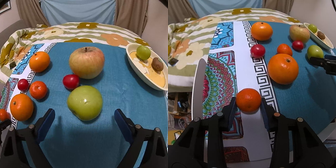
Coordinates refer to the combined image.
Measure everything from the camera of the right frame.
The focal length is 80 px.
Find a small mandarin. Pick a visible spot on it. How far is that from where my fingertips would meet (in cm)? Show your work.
Where the fingertips would meet: pixel (248, 99), depth ≈ 13.1 cm
Small mandarin: pixel (248, 100), depth ≈ 10.2 cm
Ahead = object depth − fingertip depth = 10.2 − 13.1 = -2.9 cm
Right of the fingertips ≈ 0.0 cm
Down from the fingertips ≈ -0.7 cm
Straight-line distance = √(ahead² + right² + down²) = √((-2.9)² + 0.0² + (-0.7)²) = 3.0 cm
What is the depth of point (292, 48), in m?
0.20
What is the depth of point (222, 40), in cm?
20.2
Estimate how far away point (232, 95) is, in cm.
13.4
